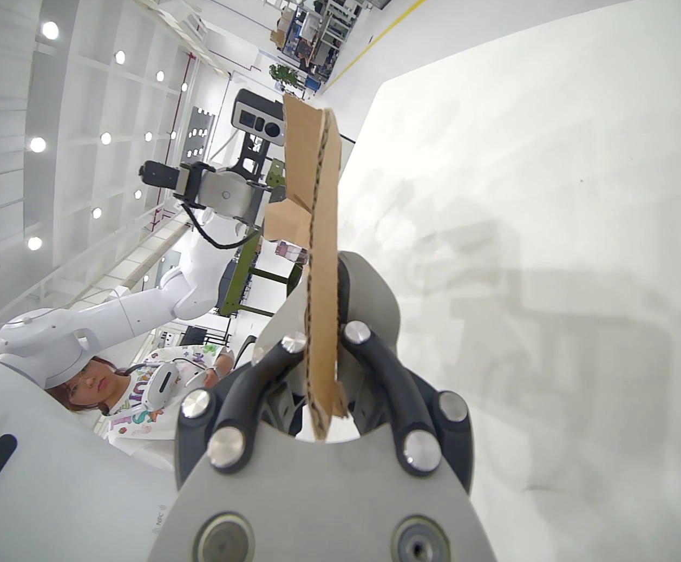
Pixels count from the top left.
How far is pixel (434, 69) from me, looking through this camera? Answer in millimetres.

Roughly 353 mm.

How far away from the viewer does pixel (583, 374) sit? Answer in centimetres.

Estimated at 13.5 cm.

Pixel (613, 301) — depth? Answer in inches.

Approximately 5.1 in.

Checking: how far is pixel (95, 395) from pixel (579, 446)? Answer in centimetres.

My estimate is 111.5 cm.

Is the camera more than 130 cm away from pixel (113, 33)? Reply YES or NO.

YES

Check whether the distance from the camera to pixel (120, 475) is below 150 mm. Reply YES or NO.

NO

